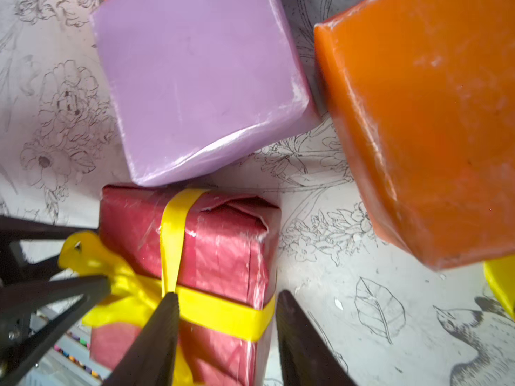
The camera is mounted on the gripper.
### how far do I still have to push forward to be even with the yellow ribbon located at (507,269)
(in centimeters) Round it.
About 5 cm

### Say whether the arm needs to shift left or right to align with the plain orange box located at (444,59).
Right

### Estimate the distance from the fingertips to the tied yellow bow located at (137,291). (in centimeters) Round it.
About 10 cm

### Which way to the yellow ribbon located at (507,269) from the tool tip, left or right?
Right

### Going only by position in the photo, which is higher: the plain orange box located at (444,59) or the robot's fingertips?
The plain orange box located at (444,59)

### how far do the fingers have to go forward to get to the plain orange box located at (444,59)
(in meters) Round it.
About 0.05 m

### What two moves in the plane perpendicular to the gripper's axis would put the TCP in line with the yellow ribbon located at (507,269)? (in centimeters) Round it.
Right: 18 cm, then down: 4 cm

